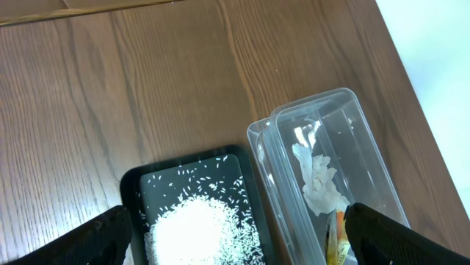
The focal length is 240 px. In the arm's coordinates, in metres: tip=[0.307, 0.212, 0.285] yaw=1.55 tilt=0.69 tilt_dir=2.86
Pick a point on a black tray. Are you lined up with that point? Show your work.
Black tray: at (133, 188)
Going straight down, the gripper lands at: (197, 191)
Error right in the picture ≈ -0.097 m
Error up in the picture ≈ 0.003 m
Picture right, in the arm's axes = (cos(yaw), sin(yaw)) = (cos(1.55), sin(1.55)) = (0.021, 1.000)
Picture up, in the arm's axes = (-sin(yaw), cos(yaw)) = (-1.000, 0.021)
Move = error right × picture right + error up × picture up = -0.097 × (0.021, 1.000) + 0.003 × (-1.000, 0.021) = (-0.005, -0.097) m
Goal = tip + move = (0.307, 0.212) + (-0.005, -0.097) = (0.302, 0.115) m
Distance to move = √((-0.005)² + (-0.097)²) = 0.097 m
Lined up (within 0.02 m)? 0.097 ≥ 0.02, so no
